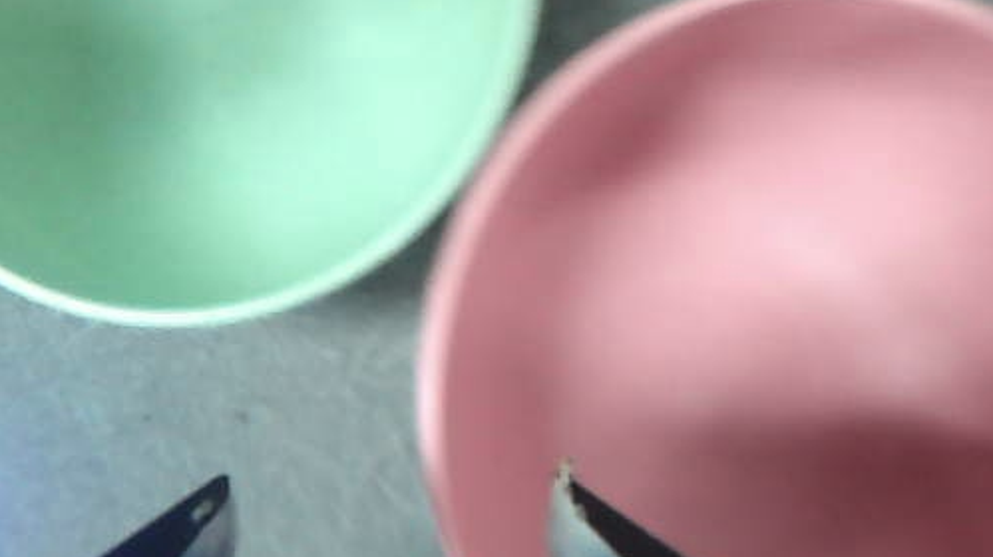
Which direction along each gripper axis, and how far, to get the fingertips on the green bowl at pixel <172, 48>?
6.1 cm left; 5.4 cm up; 14.4 cm forward.
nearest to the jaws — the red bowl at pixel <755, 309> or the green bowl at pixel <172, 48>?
The red bowl.
